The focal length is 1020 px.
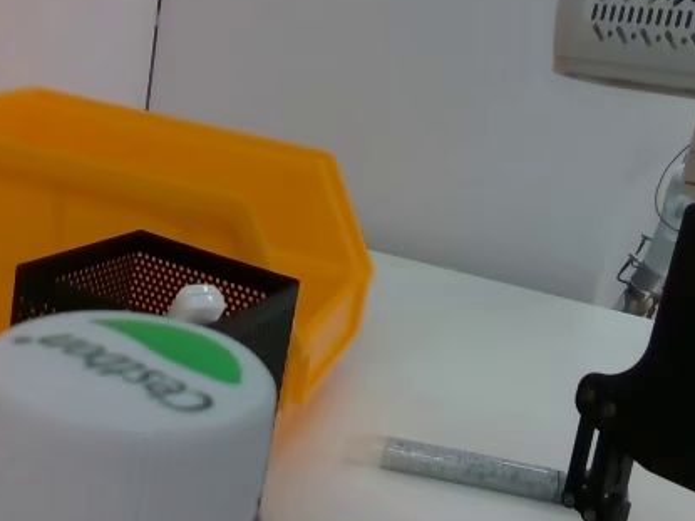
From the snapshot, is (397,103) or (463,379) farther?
(397,103)

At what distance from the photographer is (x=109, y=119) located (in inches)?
22.41

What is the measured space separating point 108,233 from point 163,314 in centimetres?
7.2

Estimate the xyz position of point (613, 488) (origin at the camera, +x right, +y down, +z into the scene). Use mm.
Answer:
(94, 81, 368)

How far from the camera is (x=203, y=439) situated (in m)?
0.10

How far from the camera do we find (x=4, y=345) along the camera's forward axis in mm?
107

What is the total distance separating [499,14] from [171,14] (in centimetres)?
26.1

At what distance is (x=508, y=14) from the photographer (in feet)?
2.53

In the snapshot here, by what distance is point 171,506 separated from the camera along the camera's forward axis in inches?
3.90

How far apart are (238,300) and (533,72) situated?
1.540 ft

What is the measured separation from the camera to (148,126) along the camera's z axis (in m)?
0.56

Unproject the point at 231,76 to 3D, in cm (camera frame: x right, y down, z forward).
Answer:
(-9.4, -15.0, 82.5)

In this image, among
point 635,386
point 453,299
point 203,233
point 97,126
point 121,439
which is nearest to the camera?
point 121,439

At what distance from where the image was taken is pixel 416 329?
25.96 inches

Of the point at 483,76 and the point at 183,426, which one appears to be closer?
the point at 183,426

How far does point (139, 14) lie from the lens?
0.79 m

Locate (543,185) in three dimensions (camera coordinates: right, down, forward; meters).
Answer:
(0.153, -0.059, 0.801)

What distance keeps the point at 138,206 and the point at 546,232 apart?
44.9 cm

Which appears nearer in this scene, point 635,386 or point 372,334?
point 635,386

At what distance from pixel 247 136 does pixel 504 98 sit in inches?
11.76

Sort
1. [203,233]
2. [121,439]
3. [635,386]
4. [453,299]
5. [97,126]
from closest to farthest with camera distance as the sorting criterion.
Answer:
1. [121,439]
2. [635,386]
3. [203,233]
4. [97,126]
5. [453,299]

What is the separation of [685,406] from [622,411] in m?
0.03

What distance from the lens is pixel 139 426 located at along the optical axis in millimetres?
97
